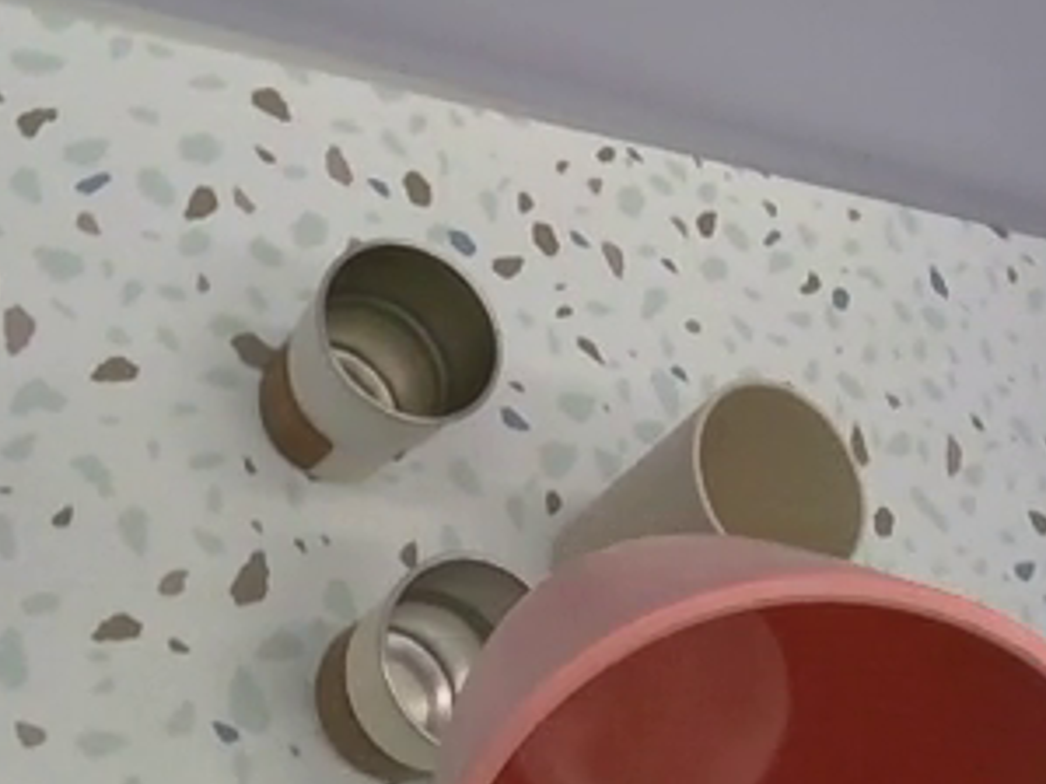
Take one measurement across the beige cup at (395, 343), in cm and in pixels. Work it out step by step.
Actual size ≈ 10.3 cm
Edge pixels: (284, 455), (462, 277)
Apparent size = √((462 - 284)² + (455 - 277)²) = 252 px
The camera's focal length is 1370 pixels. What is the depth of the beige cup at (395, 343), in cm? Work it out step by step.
Distance from the camera = focal length · actual size / apparent size = 1370 · 10.3 / 252 = 56.0 cm
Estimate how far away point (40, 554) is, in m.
0.51
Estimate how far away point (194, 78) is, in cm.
60.6
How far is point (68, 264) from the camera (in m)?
0.55
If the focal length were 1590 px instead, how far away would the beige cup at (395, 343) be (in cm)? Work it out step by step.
Distance from the camera = focal length · actual size / apparent size = 1590 · 10.3 / 252 = 65.0 cm
